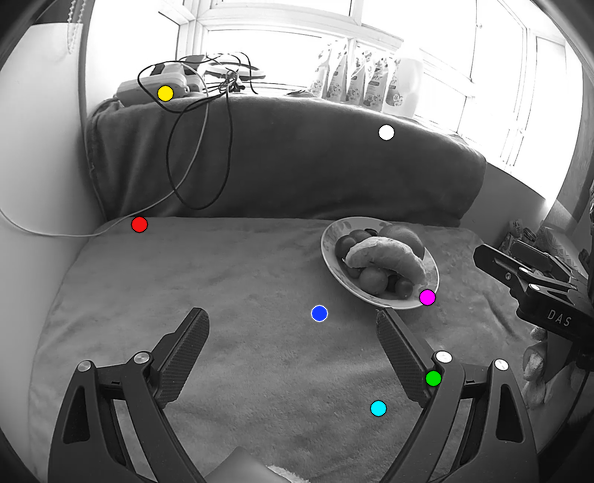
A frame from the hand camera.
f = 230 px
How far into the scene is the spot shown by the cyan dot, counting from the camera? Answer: 6.5 inches
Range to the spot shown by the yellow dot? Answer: 10.0 inches
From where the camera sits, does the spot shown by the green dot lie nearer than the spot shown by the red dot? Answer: yes
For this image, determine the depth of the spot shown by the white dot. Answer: 12.9 inches
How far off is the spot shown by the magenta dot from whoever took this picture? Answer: 9.6 inches
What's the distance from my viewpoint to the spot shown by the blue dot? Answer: 9.9 inches
